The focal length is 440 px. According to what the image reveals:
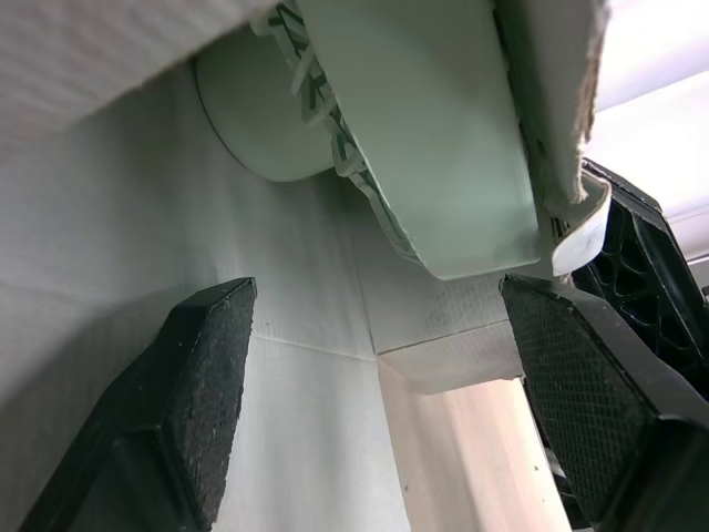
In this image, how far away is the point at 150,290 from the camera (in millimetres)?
81

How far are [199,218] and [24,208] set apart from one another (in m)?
0.038

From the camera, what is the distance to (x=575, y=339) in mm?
71

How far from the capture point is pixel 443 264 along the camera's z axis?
0.080 metres

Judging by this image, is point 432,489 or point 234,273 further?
point 432,489

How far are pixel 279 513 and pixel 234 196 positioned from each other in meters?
0.077

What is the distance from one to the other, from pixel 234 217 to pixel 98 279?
4.5 cm

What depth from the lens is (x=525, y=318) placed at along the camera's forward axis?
0.296ft

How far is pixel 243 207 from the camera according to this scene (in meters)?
0.120

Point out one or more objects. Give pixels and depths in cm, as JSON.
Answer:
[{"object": "fan", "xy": [433, 144], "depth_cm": 6.3}]

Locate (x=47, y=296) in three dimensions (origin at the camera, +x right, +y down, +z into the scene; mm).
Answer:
(-47, 5, 66)

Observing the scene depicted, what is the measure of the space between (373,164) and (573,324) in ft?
0.137

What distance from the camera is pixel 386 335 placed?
0.171 m

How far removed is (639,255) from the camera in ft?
0.343

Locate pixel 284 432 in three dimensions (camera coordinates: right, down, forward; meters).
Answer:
(-0.017, 0.040, 0.105)

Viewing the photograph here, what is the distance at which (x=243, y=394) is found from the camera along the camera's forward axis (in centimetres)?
9.5

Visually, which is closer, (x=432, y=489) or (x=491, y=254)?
(x=491, y=254)

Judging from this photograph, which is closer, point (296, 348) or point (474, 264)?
point (474, 264)
